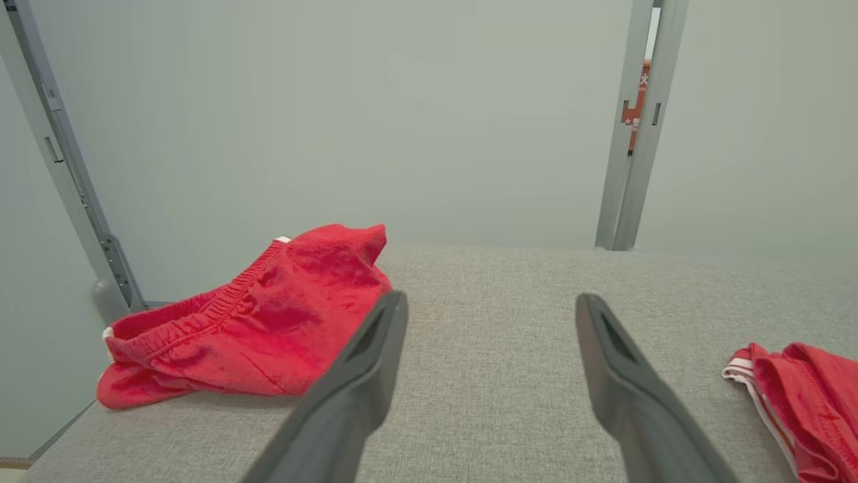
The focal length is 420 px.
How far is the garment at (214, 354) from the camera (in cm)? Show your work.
Physical span ≈ 19.9 cm
Edge pixels: (112, 407), (378, 270)
Apparent span = sqrt((378 - 112)^2 + (407 - 270)^2) = 299 px
Distance = focal length * physical span / apparent span = 420 * 19.9 / 299 = 28.0 cm
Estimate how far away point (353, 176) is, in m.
0.751
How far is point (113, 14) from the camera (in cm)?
62.7
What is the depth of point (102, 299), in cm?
63.5
